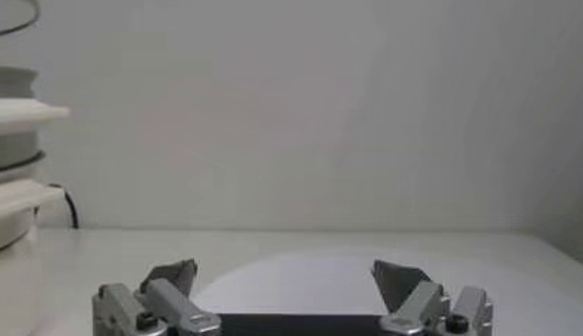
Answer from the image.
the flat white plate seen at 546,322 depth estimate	38.4 cm
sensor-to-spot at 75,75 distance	66.2 cm
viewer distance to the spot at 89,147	67.7 cm
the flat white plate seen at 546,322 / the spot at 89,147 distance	60.2 cm
